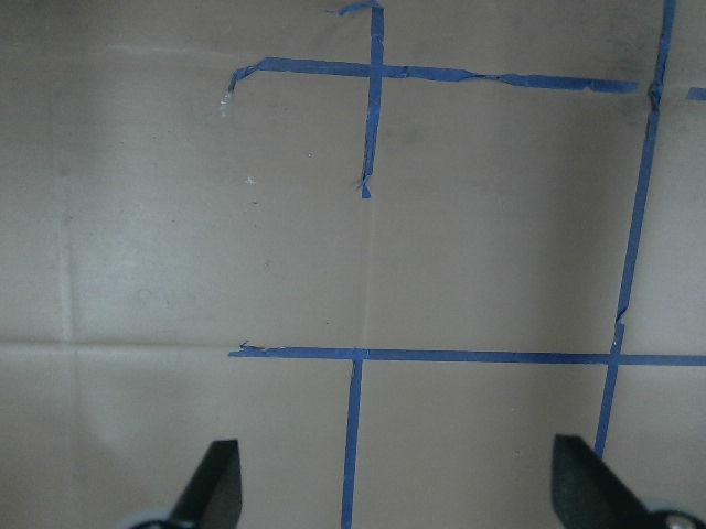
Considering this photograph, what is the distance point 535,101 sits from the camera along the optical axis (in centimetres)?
42.6

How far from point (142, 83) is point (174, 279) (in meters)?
0.16

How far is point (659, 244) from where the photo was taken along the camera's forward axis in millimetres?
459

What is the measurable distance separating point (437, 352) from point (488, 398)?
6.9 cm

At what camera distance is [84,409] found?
453 millimetres

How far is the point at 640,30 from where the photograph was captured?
420mm

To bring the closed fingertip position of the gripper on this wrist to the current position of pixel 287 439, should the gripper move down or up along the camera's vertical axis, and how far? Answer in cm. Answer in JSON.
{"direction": "down", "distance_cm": 10.4}

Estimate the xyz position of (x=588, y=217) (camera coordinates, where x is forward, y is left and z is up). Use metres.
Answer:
(0.450, -0.204, 0.041)

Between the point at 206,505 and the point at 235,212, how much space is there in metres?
0.33

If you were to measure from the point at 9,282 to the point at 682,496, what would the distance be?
0.67 meters

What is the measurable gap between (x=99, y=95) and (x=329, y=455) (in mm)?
366

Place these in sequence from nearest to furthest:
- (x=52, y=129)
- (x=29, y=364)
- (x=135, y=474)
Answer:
(x=52, y=129)
(x=29, y=364)
(x=135, y=474)

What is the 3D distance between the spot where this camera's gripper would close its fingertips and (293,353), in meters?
0.30

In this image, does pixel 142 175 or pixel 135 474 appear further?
pixel 135 474

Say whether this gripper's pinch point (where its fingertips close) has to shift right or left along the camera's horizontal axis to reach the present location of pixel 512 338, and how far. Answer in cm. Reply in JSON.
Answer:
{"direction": "right", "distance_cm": 13.2}

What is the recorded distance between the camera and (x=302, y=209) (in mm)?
430

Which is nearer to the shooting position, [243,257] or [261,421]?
[243,257]

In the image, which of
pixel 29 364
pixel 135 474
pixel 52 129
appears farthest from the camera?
pixel 135 474

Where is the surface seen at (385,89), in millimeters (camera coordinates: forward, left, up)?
(415, -24, 142)

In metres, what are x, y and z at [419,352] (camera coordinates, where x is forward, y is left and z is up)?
(0.464, -0.058, -0.079)

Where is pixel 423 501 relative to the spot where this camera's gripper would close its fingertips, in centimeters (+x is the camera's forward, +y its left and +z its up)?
(33.8, -5.4, -17.3)

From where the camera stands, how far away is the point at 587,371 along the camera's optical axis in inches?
18.95

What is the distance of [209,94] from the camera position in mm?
406

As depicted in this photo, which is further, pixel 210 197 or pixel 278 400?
pixel 278 400

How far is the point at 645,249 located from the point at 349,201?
0.27 meters

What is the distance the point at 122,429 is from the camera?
1.509 feet

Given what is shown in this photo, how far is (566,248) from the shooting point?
45.4 centimetres
